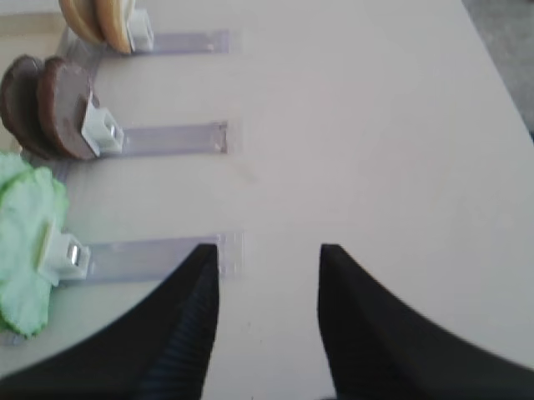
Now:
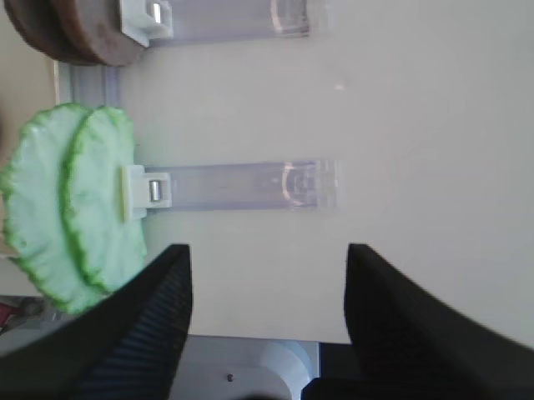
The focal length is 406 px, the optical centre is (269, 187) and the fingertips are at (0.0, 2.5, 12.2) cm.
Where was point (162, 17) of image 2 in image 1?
[115, 134]
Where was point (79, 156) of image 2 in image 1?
[19, 182]
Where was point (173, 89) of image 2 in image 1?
[111, 187]
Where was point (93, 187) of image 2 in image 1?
[20, 214]
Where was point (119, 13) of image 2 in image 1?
[83, 122]
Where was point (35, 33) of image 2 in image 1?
[14, 117]
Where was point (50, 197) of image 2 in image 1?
out of view
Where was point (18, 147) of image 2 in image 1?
out of view
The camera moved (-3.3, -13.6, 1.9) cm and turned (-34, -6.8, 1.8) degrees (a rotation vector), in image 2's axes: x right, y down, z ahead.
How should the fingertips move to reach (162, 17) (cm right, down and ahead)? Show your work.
In image 1: (115, 134)
Lens distortion: small
Corrected for the turn = (115, 134) rotated by (34, 6.8, -1.8) degrees = (125, -155)
Parallax in y = -155 - 17 = -172 px
Pixels from centre = -155 - 187 = -342 px
Depth = (focal length * move down - pixels from centre * move ahead) / parallax = (406 * (-13.6) - (-342) * 1.9) / (-172) = (-5521.6 - (-649.8)) / (-172) = -4871.8 / (-172) = 28.3 cm
Right of the camera: about -7.4 cm
Down from the camera: about -11.7 cm
From the fingertips = (right, down, depth) - fingertips = (-7.4, -11.7, 28.3) - (0.0, 2.5, 12.2) = (-7.4, -14.2, 16.1) cm
If I closed now, would that point be between the fingertips? no
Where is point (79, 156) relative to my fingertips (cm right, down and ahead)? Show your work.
In image 1: (19, 182)
Lens distortion: small
Corrected for the turn = (19, 182) rotated by (34, 6.8, -1.8) degrees = (37, -74)
Parallax in y = -74 - 156 = -230 px
Pixels from centre = -74 - 187 = -261 px
Depth = (focal length * move down - pixels from centre * move ahead) / parallax = (406 * (-13.6) - (-261) * 1.9) / (-230) = (-5521.6 - (-495.9)) / (-230) = -5025.7 / (-230) = 21.9 cm
Right of the camera = (x - centre x) * depth / focal length = (79 - 269) * 21.9 / 406 = -10.2 cm
Down from the camera = (y - centre y) * depth / focal length = (156 - 187) * 21.9 / 406 = -1.7 cm
From the fingertips = (right, down, depth) - fingertips = (-10.2, -1.7, 21.9) - (0.0, 2.5, 12.2) = (-10.2, -4.2, 9.7) cm
If I closed now, would that point be between the fingertips? no
